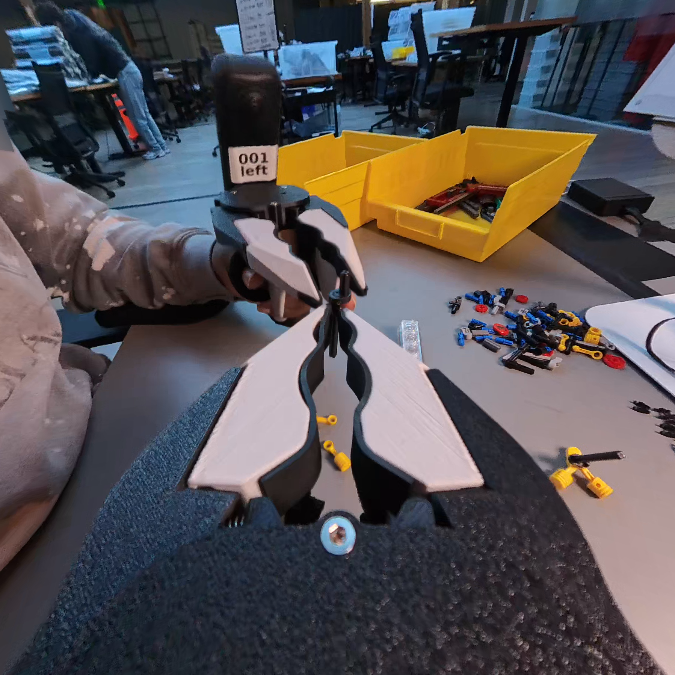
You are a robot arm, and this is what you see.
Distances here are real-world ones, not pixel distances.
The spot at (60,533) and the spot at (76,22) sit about five hundred twenty-seven centimetres from each other.
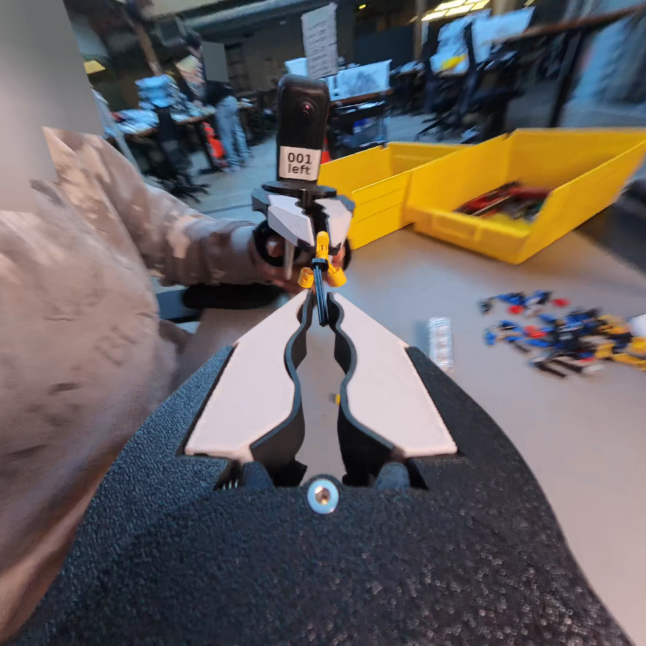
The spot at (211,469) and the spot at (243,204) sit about three hundred forty-one centimetres from each other.
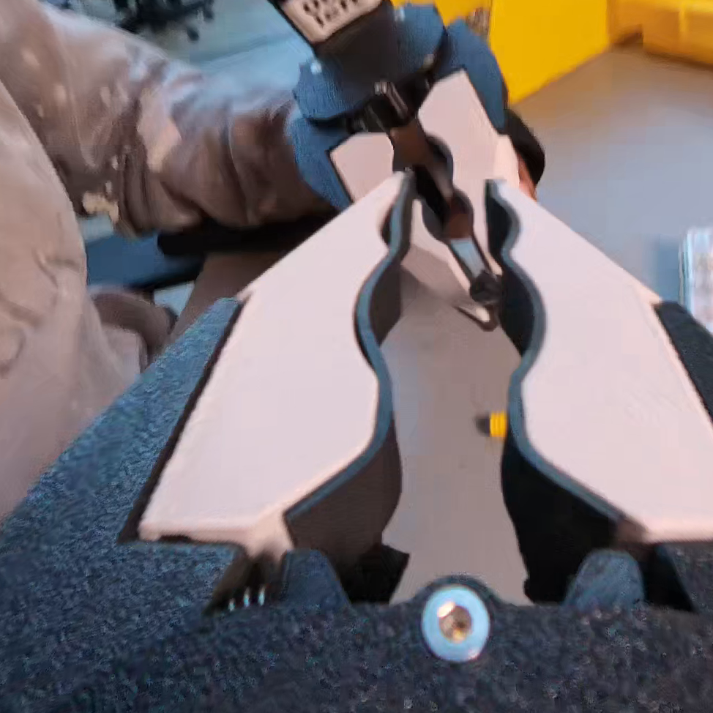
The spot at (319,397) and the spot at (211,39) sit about three hundred eighty-five centimetres from each other.
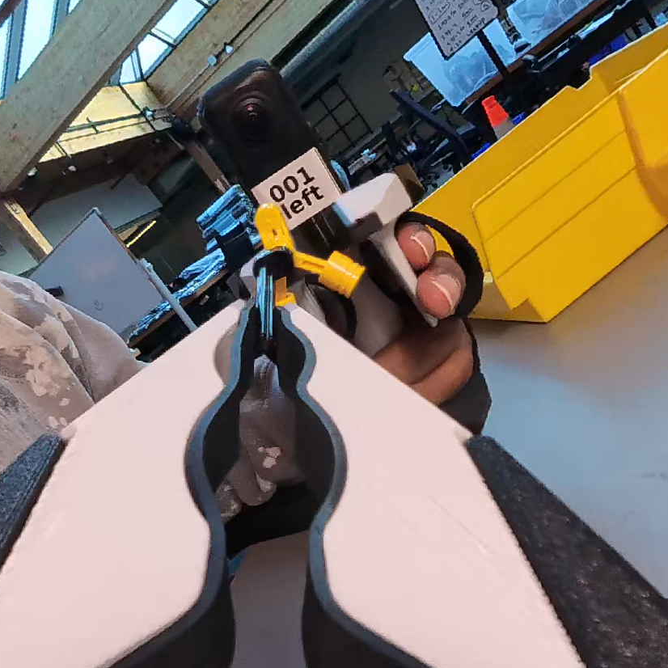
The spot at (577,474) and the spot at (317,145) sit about twenty centimetres from each other.
